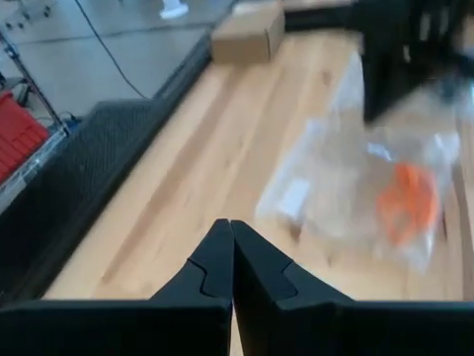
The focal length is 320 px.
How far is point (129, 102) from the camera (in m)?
0.882
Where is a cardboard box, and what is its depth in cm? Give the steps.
Position in the image: (247, 36)
Edges: (213, 32), (283, 32)
Apparent span = 283 − 213 = 70 px
True span ≈ 12.5 cm
Depth = focal length × true span / apparent span = 320 × 12.5 / 70 = 57.1 cm
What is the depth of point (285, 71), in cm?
50.5
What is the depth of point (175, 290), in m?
0.061
